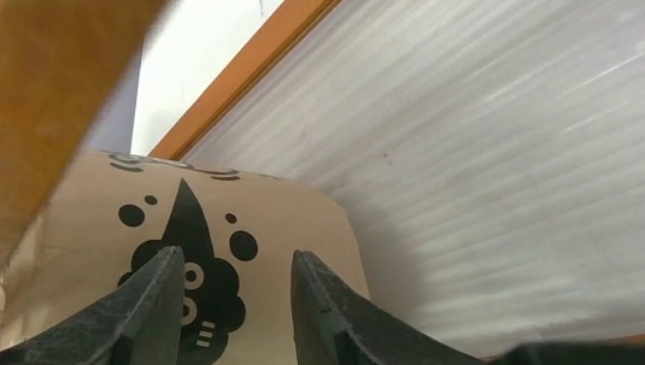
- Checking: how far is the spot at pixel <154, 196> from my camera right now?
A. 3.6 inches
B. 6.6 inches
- B.
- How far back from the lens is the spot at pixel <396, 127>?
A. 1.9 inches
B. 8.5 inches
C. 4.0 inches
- B.
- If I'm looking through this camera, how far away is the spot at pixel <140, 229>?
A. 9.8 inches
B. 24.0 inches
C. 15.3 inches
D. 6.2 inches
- D.
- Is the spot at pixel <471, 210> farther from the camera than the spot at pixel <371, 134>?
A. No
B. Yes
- A.
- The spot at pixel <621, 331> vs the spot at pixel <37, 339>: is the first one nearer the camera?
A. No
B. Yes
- A.
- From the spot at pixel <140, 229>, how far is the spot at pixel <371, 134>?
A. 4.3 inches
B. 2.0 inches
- A.
